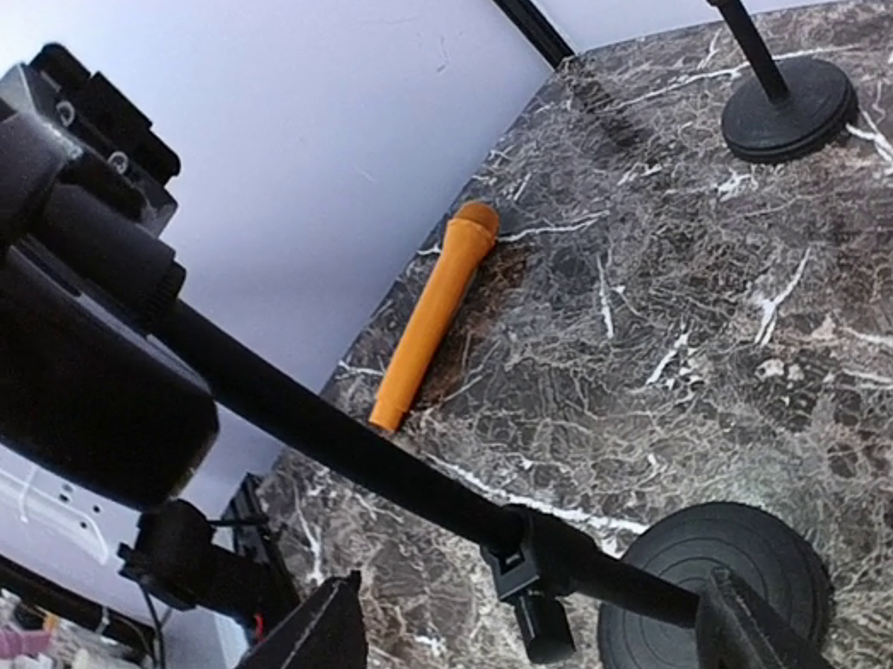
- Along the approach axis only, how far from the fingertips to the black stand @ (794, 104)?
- About 13.3 in.
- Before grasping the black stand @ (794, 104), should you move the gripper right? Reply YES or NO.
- YES
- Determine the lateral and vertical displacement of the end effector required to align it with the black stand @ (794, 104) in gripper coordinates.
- Right: 7.4 in, then up: 2.4 in.
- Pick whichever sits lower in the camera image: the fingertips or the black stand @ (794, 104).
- The fingertips.
